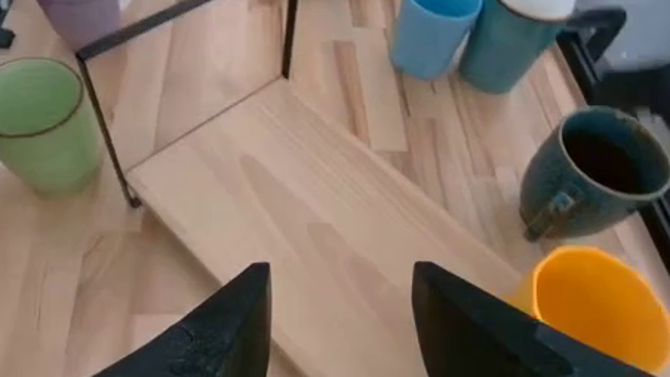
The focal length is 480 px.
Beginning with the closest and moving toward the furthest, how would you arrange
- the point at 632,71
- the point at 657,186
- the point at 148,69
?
the point at 632,71 < the point at 657,186 < the point at 148,69

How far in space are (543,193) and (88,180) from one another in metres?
0.425

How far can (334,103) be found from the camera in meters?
0.562

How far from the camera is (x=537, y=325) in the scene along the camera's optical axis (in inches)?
2.97

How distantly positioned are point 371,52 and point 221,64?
191mm

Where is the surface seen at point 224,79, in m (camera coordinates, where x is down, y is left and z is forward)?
(-0.127, 0.129, 0.553)

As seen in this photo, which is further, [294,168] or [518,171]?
[518,171]

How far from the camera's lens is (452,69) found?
2.075 ft

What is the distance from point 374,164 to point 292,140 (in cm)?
8.2

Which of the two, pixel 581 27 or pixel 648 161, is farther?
pixel 581 27

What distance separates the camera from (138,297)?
15.68 inches

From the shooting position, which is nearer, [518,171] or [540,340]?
[540,340]

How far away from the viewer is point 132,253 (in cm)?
41.9

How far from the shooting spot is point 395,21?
2.182ft

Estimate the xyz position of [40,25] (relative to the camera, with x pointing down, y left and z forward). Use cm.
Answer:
(-19.5, 35.3, 55.1)

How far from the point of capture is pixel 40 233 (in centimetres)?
41.2

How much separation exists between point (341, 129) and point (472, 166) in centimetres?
16.2

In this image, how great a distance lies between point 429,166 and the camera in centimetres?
53.4

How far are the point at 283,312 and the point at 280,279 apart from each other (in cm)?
2.7

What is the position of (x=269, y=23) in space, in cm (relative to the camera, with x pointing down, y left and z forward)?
(-21.4, 8.6, 62.0)

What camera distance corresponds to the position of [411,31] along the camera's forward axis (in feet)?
1.880

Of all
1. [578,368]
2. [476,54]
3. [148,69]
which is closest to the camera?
[578,368]

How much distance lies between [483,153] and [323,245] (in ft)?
0.818
